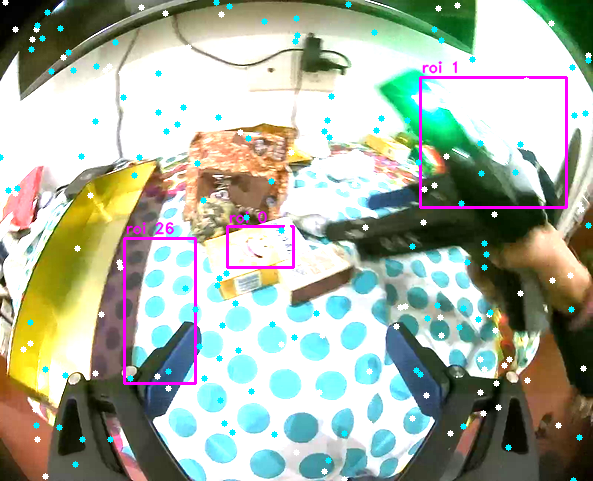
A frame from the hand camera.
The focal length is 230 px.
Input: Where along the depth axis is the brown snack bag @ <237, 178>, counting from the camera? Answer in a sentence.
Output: The distance between the lens and the brown snack bag @ <237, 178> is 23.9 centimeters.
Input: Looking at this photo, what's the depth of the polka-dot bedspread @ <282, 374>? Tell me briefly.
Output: The polka-dot bedspread @ <282, 374> sits 15.3 centimeters from the camera.
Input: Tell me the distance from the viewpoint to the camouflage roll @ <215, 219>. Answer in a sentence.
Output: From the lens, the camouflage roll @ <215, 219> is about 20.4 centimeters away.
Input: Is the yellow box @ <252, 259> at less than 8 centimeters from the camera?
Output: No.
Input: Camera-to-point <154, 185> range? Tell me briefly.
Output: Point <154, 185> is at a depth of 24.8 centimeters.
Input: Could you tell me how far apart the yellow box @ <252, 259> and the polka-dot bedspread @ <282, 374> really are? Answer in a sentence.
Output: The vector from the yellow box @ <252, 259> to the polka-dot bedspread @ <282, 374> has a length of 9.6 centimeters.
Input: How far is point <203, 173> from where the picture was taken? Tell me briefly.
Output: Looking through the camera, point <203, 173> is about 23.4 centimeters away.
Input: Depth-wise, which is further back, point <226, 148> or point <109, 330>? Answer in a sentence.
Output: Of point <226, 148> and point <109, 330>, the one with the larger depth is point <226, 148>.
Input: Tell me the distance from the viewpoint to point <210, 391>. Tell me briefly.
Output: In camera coordinates, point <210, 391> has a depth of 13.9 centimeters.
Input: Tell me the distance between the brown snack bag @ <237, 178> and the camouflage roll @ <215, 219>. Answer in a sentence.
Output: As the crow flies, the brown snack bag @ <237, 178> to the camouflage roll @ <215, 219> is 6.3 centimeters.
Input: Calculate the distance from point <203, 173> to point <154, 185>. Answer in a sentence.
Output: The segment joining point <203, 173> and point <154, 185> has a length of 8.0 centimeters.
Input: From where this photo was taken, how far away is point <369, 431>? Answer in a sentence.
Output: From where the picture was taken, point <369, 431> is about 12.1 centimeters away.
